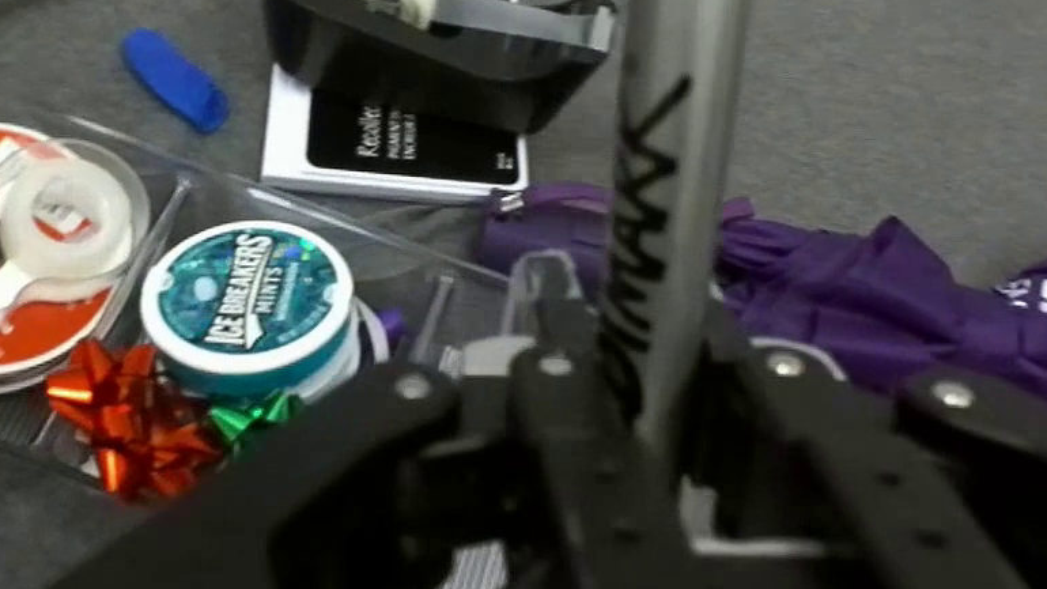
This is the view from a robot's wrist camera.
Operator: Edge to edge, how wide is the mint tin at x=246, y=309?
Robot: about 7.6 centimeters
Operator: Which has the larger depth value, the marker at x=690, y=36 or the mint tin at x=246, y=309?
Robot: the mint tin
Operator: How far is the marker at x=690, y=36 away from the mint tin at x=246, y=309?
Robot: about 27.1 centimeters
